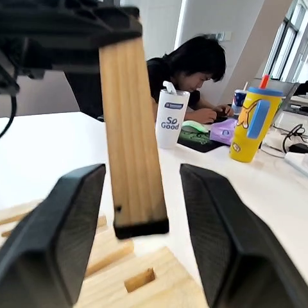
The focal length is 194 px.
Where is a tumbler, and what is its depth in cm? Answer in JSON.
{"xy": [173, 118], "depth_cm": 55.6}
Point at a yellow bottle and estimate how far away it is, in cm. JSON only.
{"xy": [251, 122], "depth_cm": 51.9}
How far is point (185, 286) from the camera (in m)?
0.198
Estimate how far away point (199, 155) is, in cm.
59.1
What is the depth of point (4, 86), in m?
0.119
